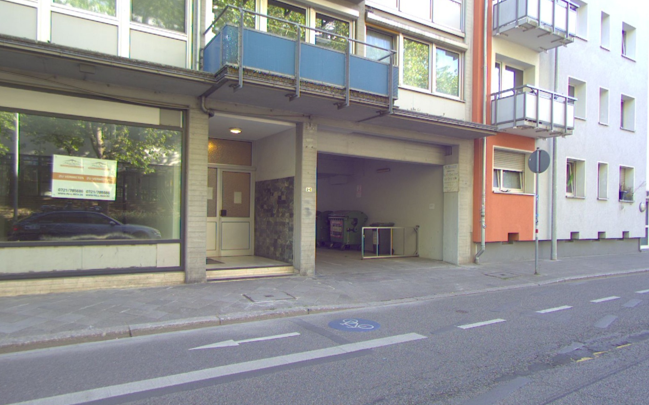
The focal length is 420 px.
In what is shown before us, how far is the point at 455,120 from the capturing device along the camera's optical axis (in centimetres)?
1082

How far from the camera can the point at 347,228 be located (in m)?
15.4

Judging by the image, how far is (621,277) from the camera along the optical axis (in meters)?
11.0

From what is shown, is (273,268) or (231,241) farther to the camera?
(231,241)

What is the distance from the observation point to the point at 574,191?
1599 cm

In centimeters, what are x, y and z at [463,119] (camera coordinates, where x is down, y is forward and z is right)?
(-206, 1114, 358)

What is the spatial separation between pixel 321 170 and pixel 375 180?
2092 millimetres

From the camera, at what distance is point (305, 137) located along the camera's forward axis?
950 cm

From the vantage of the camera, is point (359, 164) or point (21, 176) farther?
point (21, 176)

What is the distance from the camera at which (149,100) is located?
780 centimetres

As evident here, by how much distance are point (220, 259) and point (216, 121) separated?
307 centimetres

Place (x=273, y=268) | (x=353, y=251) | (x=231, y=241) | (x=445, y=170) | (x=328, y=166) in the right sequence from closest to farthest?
(x=273, y=268) → (x=231, y=241) → (x=445, y=170) → (x=353, y=251) → (x=328, y=166)

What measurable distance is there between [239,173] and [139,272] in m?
4.49

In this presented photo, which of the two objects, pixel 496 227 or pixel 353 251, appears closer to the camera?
pixel 496 227

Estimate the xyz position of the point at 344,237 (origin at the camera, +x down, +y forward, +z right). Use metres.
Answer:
(1.25, 15.32, 0.72)

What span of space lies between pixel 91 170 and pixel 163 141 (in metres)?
2.11

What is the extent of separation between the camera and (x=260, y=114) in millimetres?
8965

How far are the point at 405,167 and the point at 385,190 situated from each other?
122cm

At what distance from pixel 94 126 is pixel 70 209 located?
13239 millimetres

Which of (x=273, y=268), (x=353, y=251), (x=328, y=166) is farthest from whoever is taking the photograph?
(x=328, y=166)

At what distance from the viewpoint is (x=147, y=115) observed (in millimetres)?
7696

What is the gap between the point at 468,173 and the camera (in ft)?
41.5

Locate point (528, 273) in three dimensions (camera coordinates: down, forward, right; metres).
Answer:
(1.75, 10.93, 5.17)
